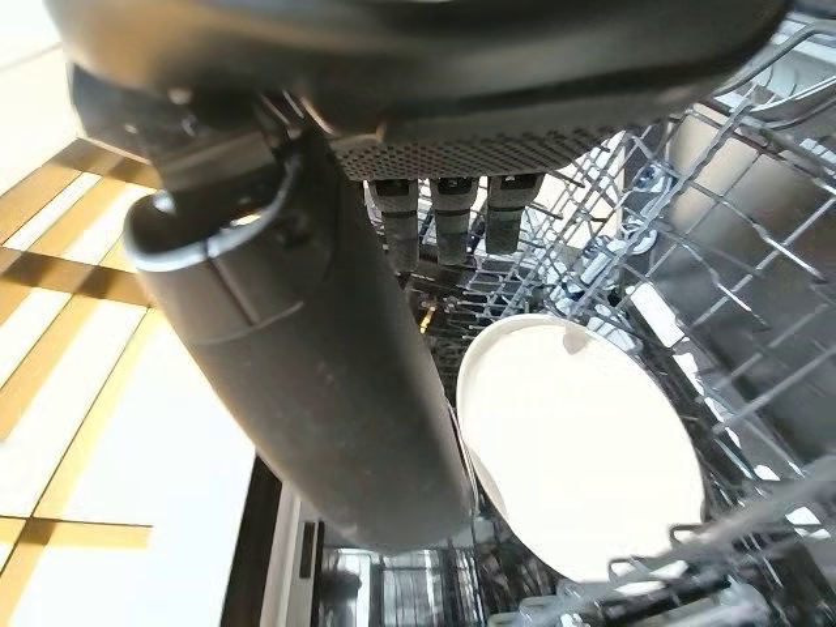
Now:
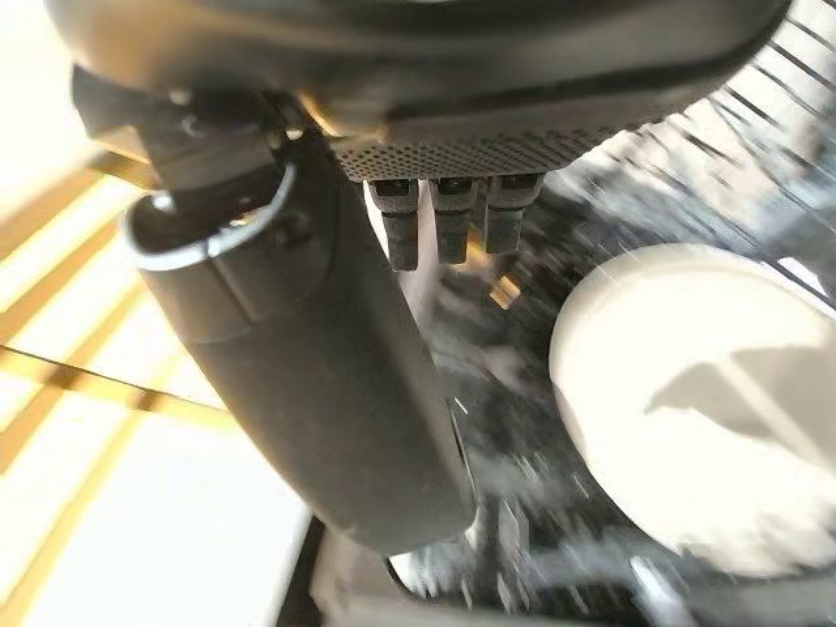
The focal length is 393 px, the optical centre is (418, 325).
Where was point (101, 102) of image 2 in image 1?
on the gripper
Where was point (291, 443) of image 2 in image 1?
on the gripper
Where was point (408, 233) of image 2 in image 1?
on the gripper
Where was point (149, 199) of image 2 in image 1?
on the gripper
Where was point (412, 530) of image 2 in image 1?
on the gripper
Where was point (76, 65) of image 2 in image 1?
on the gripper
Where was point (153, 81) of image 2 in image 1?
on the gripper
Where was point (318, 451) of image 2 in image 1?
on the gripper
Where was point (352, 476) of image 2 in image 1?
on the gripper
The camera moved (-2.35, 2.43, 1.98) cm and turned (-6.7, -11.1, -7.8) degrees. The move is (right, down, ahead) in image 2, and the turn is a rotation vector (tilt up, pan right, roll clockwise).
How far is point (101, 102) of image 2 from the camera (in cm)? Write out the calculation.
Match in image 1: it moves with the camera, so can't triangulate
Estimated depth ≈ 4.4 cm
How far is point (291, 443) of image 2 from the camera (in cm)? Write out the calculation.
Match in image 1: it moves with the camera, so can't triangulate
Estimated depth ≈ 6.5 cm
